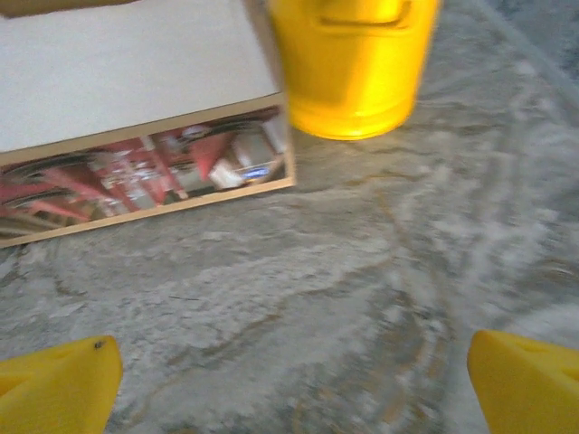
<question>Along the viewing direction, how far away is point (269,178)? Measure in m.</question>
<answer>0.178</answer>
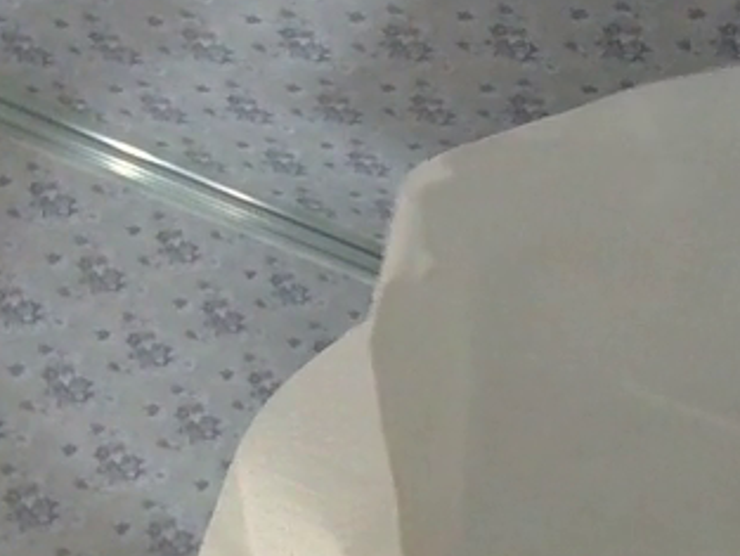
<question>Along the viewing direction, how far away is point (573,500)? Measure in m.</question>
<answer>0.147</answer>
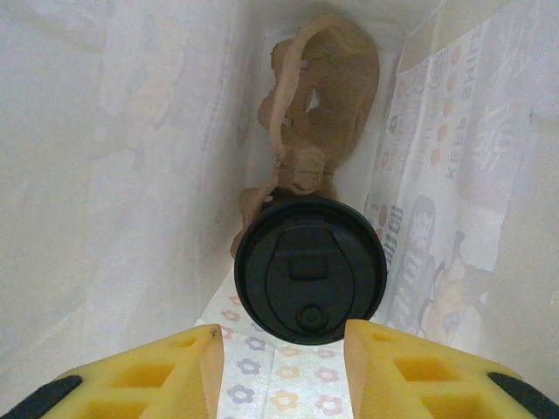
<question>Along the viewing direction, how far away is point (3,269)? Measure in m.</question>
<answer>0.071</answer>
